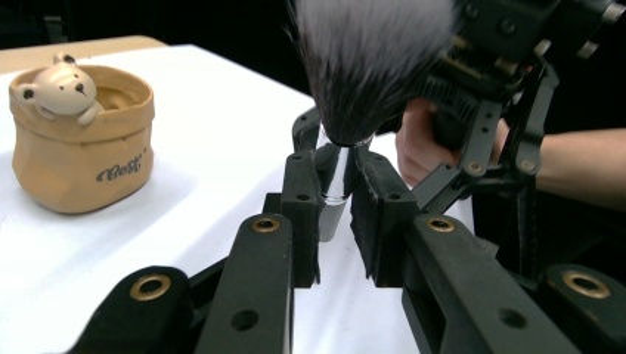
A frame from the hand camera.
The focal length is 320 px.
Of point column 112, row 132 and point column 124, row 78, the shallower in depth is point column 112, row 132.
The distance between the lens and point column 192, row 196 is 26.4 centimetres.
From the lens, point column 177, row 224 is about 23.7 centimetres away.
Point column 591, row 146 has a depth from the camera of 28.2 centimetres.
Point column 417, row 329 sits 7.3 centimetres from the camera.
